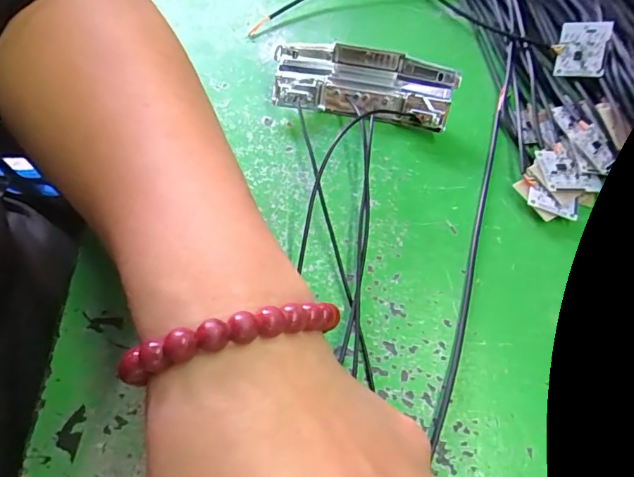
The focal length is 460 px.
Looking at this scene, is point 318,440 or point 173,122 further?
point 173,122

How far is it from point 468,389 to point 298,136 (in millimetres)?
153

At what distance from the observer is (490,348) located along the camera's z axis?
8.03 inches

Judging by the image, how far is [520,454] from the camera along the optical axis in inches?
7.24

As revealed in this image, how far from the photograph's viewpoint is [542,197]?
23.3 cm

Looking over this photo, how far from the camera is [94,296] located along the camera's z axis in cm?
21.4

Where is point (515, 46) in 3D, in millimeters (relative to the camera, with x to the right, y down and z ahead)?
(120, -116, 280)

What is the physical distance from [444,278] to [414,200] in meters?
0.044

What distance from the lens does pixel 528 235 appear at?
0.754ft

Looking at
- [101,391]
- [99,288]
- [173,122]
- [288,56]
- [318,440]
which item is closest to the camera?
[318,440]

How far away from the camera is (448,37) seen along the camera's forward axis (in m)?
0.301

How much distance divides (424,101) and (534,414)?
6.32 inches

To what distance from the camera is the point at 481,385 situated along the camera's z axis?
0.197m

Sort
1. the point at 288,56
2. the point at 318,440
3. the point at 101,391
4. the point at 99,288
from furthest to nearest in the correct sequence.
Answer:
the point at 288,56 > the point at 99,288 > the point at 101,391 > the point at 318,440

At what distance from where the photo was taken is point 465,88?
0.275 m

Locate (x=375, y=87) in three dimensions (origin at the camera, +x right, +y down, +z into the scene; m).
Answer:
(0.034, -0.086, 0.265)

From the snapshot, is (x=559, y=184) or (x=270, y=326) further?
(x=559, y=184)

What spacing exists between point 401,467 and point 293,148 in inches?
6.74

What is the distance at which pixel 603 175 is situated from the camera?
240 millimetres

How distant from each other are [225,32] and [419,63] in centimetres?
13.0

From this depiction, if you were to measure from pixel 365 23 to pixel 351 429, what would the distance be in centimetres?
27.8

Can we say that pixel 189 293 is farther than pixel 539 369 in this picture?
No

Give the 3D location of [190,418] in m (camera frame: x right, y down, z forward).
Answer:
(-0.030, 0.042, 0.108)
